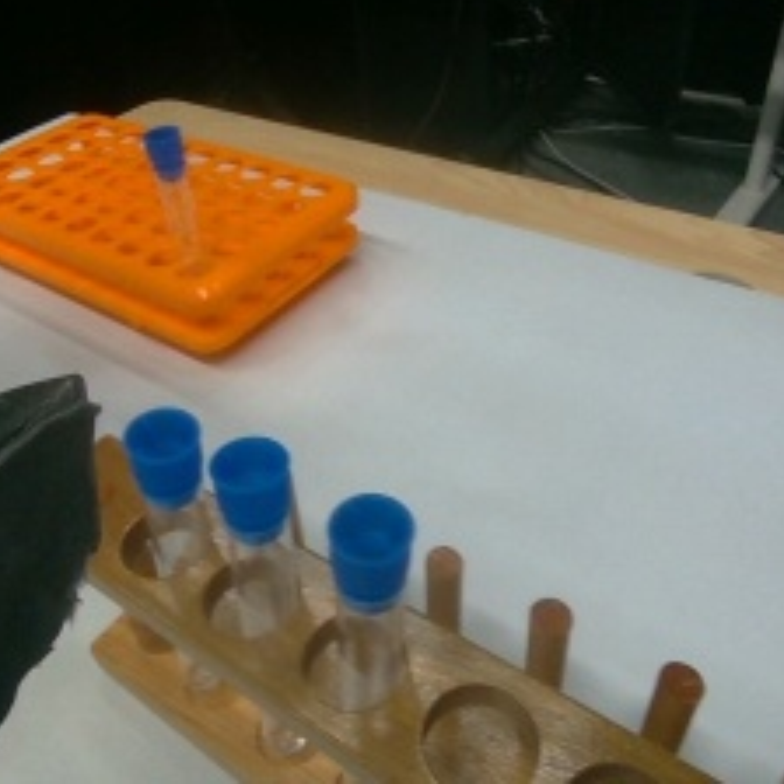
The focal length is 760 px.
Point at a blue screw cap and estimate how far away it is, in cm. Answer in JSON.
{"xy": [250, 460], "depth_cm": 15.8}
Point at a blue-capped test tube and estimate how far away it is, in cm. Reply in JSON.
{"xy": [369, 526], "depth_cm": 14.5}
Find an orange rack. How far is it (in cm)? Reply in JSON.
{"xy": [61, 201], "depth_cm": 42.8}
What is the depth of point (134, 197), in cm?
42.6
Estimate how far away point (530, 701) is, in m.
0.153
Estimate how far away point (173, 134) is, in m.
0.316
